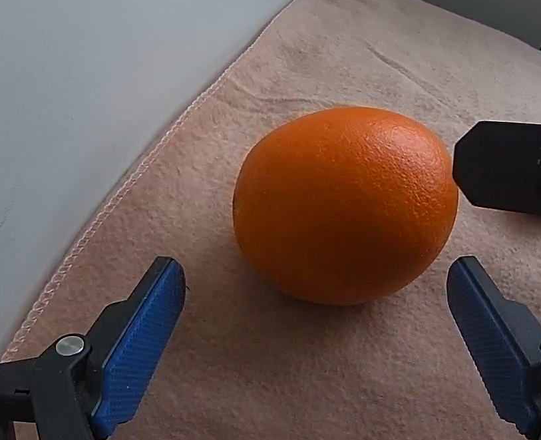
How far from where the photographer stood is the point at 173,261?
117mm

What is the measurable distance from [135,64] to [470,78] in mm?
230

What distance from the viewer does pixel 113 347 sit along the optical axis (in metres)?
0.083

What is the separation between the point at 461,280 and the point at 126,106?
121 mm

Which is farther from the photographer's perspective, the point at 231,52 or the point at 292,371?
the point at 231,52

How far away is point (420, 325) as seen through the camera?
13.9 centimetres

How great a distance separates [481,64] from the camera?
0.266 m

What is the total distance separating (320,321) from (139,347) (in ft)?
0.215

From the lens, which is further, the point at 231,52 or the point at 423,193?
the point at 231,52

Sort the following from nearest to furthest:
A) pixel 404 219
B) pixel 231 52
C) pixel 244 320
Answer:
pixel 404 219 < pixel 244 320 < pixel 231 52

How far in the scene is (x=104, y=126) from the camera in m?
0.127

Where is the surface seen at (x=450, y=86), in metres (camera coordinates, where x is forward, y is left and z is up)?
(0.239, -0.118, 0.085)

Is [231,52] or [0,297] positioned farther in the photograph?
[231,52]

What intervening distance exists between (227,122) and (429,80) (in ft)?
0.465

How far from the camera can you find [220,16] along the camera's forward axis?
17.1 centimetres

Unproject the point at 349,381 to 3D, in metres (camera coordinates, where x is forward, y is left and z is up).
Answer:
(0.124, -0.024, -0.053)

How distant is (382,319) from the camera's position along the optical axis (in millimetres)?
139

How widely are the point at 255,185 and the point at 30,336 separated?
88 mm

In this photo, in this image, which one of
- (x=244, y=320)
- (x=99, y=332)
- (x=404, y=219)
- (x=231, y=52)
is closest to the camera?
(x=99, y=332)

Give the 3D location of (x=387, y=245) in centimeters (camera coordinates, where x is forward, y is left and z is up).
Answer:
(11.0, -3.2, -0.7)

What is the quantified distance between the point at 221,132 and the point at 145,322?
10.3 cm

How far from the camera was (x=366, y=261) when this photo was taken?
11.1 centimetres

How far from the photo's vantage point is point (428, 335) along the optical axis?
13.7 cm
